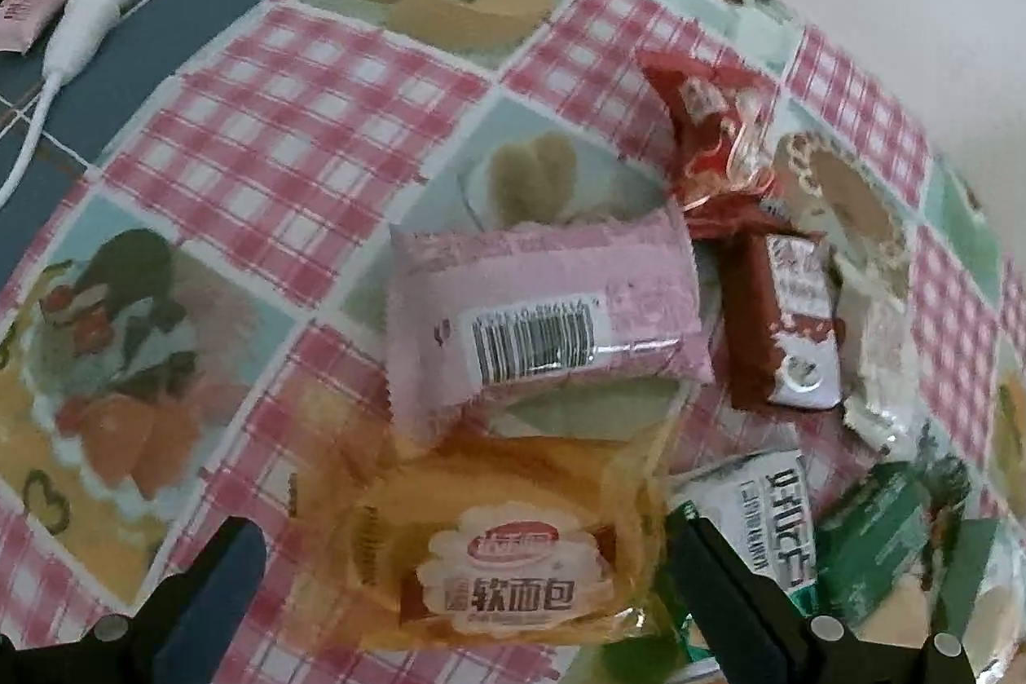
> Could you tell me the width of the barcode label near x=518, y=342? [metres]
About 0.018 m
> distance camera the green packet near x=872, y=536
[metres]
About 0.138 m
> Whats the length of the barcode label near x=518, y=342
[metres]
About 0.037 m
> Now find how far the green packet near x=872, y=536 is from the barcode label near x=518, y=342. [metres]
About 0.159 m
> Estimate the distance from the camera to the barcode label near x=518, y=342. [metres]
About 0.125 m
